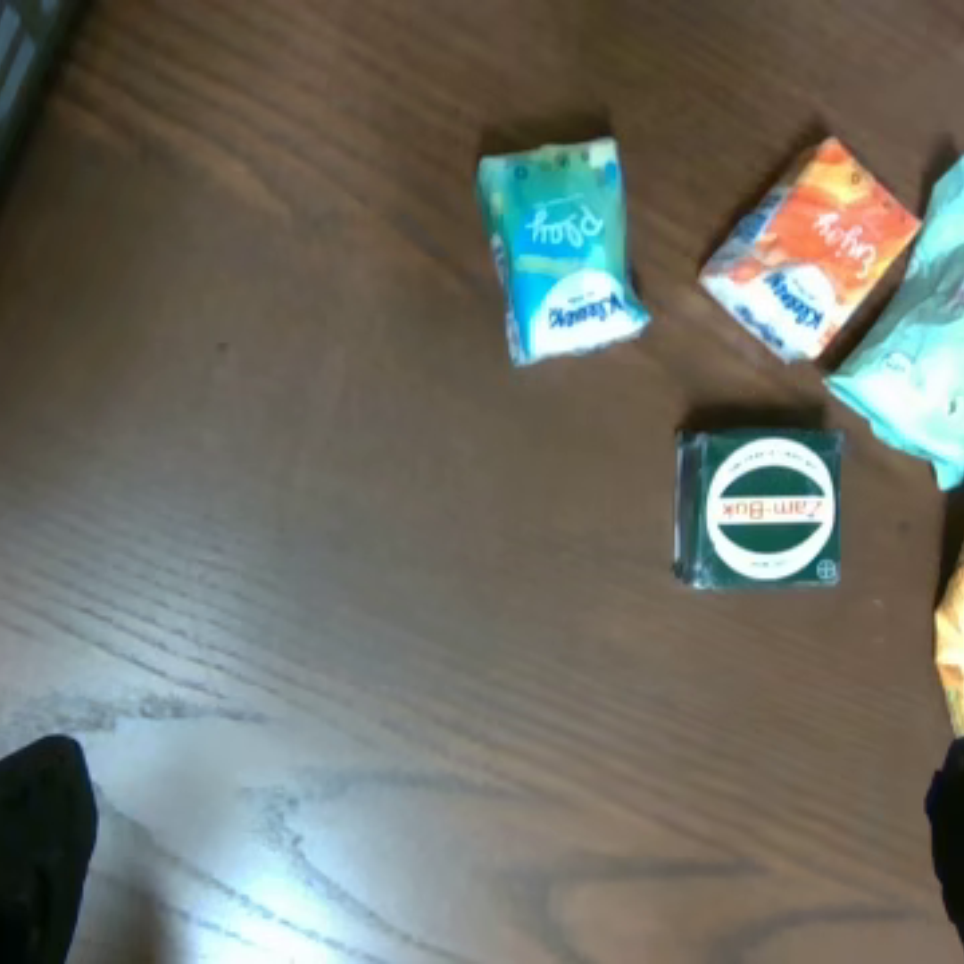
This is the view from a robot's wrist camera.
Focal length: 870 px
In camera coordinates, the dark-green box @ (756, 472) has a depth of 34.0 cm.
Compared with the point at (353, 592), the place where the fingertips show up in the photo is lower.
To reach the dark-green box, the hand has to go right.
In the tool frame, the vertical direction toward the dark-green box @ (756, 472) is down.
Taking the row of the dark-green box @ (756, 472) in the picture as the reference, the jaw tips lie below it.
